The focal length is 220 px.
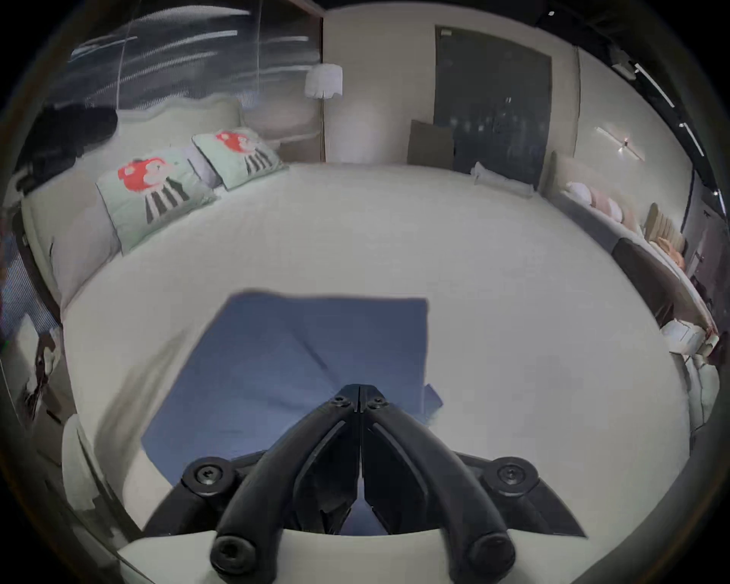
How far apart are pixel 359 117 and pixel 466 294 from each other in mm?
2768

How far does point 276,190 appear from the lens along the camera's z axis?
0.66 meters

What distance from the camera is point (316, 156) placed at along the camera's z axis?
224.9cm

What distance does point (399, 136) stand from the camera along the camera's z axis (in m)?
2.10

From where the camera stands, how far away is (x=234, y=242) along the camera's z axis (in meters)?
0.36

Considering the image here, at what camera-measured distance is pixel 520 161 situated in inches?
73.23

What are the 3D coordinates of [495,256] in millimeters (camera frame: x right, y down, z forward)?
(221, -62, 319)

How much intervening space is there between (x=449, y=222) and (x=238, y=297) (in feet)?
1.35

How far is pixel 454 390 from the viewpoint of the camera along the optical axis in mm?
154

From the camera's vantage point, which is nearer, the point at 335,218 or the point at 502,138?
the point at 335,218

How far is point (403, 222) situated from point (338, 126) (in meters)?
2.61

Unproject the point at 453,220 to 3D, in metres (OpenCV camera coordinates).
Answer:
(0.193, -0.158, 0.430)

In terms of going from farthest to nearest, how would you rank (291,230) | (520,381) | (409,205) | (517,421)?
(409,205) > (291,230) > (520,381) > (517,421)

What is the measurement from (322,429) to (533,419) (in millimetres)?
174

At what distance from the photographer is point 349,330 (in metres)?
0.20

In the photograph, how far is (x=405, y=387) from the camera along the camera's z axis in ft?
0.52

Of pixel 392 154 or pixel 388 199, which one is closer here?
pixel 388 199

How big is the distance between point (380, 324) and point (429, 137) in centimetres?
186.2

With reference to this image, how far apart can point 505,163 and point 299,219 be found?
9.145ft

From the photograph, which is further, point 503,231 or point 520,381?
point 503,231

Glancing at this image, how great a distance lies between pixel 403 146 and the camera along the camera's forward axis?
2.17m

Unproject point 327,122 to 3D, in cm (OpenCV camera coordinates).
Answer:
(-46.1, -212.8, 212.2)

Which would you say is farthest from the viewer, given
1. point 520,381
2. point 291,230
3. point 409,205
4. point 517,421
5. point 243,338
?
point 409,205
